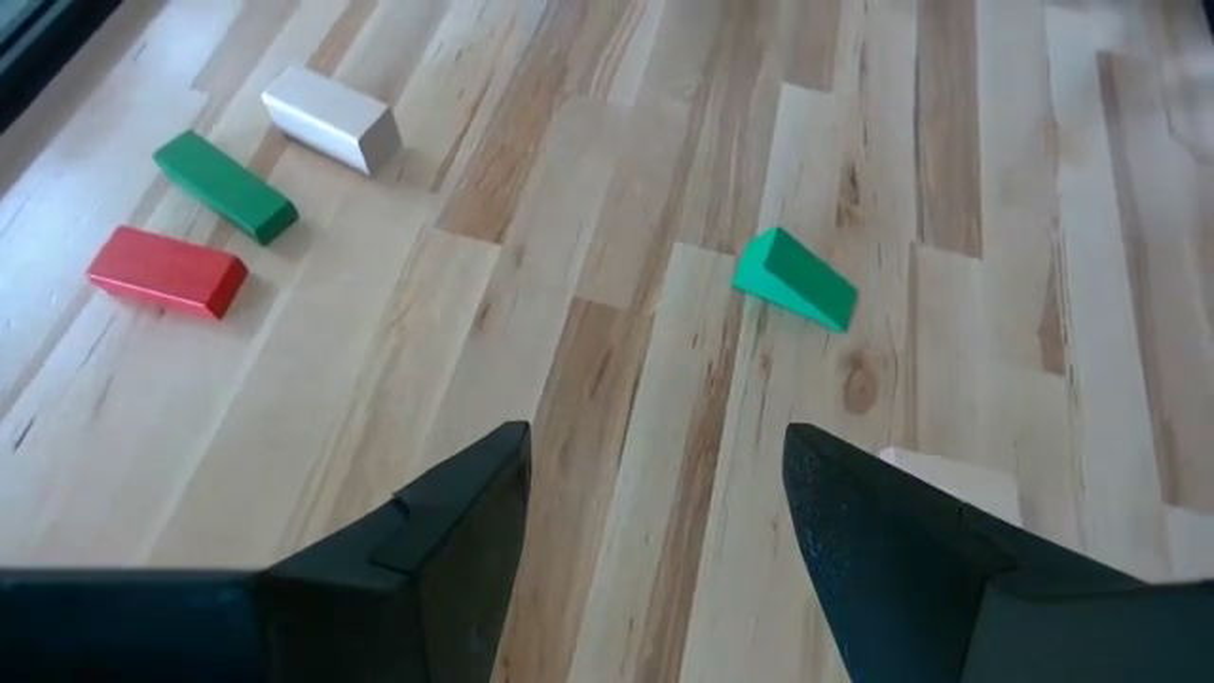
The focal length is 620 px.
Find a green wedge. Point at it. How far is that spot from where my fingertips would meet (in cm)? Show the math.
Where the fingertips would meet: pixel (668, 454), depth ≈ 11.0 cm
Green wedge: pixel (793, 279), depth ≈ 31.6 cm
Ahead = object depth - fingertip depth = 31.6 - 11.0 = 20.6 cm
Right of the fingertips ≈ 8.4 cm
Down from the fingertips ≈ -5.4 cm
Total distance = √(ahead² + right² + down²) = √(20.6² + 8.4² + (-5.4)²) = 22.9 cm
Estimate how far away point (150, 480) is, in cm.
26.3
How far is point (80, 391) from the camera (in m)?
0.28
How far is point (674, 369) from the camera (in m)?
0.31
